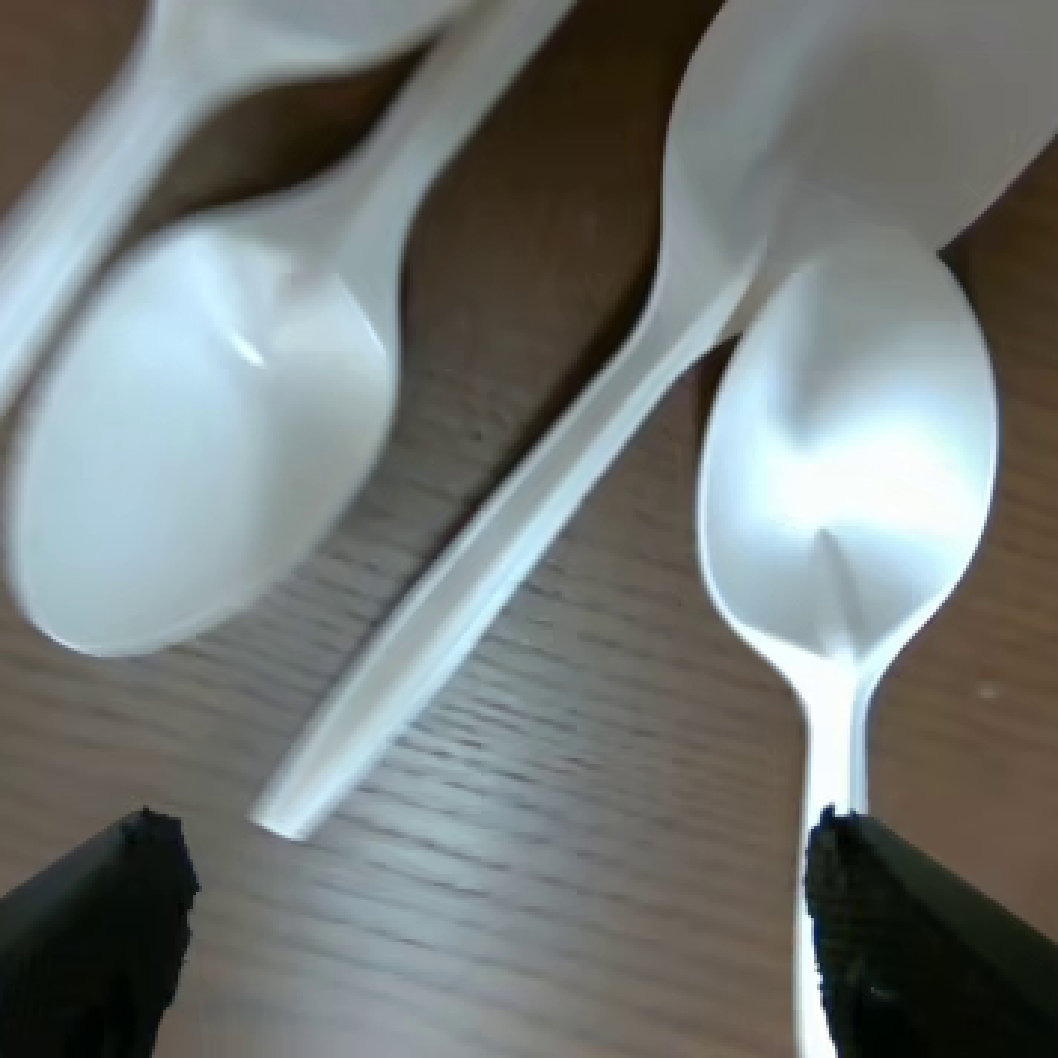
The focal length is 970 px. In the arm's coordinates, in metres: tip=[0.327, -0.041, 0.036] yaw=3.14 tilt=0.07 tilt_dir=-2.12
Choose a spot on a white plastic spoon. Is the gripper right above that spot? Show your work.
White plastic spoon: pixel (215, 399)
Where the gripper would land: (470, 630)
Gap right in the image ≈ -0.031 m
Gap up in the image ≈ 0.036 m
Image right, in the arm's axes = (cos(yaw), sin(yaw)) = (cos(3.14), sin(3.14)) = (-1.000, 0.002)
Image up, in the arm's axes = (-sin(yaw), cos(yaw)) = (-0.002, -1.000)
Move = gap right * image right + gap up * image up = -0.031 * (-1.000, 0.002) + 0.036 * (-0.002, -1.000) = (0.031, -0.036) m
Target = tip + move = (0.327, -0.041) + (0.031, -0.036) = (0.358, -0.077) m
Length of the move = sqrt(0.031^2 + (-0.036)^2) = 0.048 m
Lined up (within 0.02 m)? 0.048 >= 0.02, so no
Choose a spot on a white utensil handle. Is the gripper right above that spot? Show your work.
White utensil handle: pixel (432, 631)
Where the gripper would land: (470, 630)
Gap right in the image ≈ -0.006 m
Gap up in the image ≈ 0.000 m
Image right, in the arm's axes = (cos(yaw), sin(yaw)) = (cos(3.14), sin(3.14)) = (-1.000, 0.002)
Image up, in the arm's axes = (-sin(yaw), cos(yaw)) = (-0.002, -1.000)
Move = gap right * image right + gap up * image up = -0.006 * (-1.000, 0.002) + 0.000 * (-0.002, -1.000) = (0.006, 0.000) m
Target = tip + move = (0.327, -0.041) + (0.006, 0.000) = (0.333, -0.041) m
Length of the move = sqrt(0.006^2 + 0.000^2) = 0.006 m
Lined up (within 0.02 m)? 0.006 < 0.02, so yes
